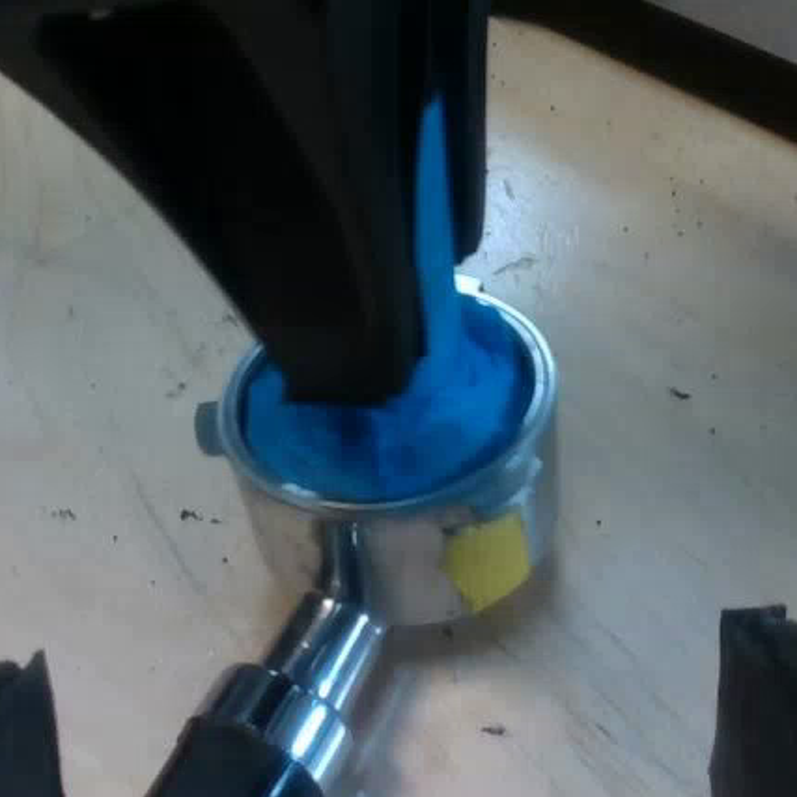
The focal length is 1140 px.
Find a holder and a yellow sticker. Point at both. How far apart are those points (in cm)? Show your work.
Holder: pixel (398, 540), depth ≈ 18.2 cm
Yellow sticker: pixel (486, 559), depth ≈ 18.9 cm
Difference in the image plane ≈ 1.5 cm
Depth difference = 18.9 - 18.2 = 0.7 cm
Straight-line distance = sqrt(difference in the image plane^2 + depth difference^2) = sqrt(1.5^2 + 0.7^2) = 1.7 cm
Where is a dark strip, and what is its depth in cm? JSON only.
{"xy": [790, 111], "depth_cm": 28.7}
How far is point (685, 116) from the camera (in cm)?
29.9
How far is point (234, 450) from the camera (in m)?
0.192
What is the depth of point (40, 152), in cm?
32.7
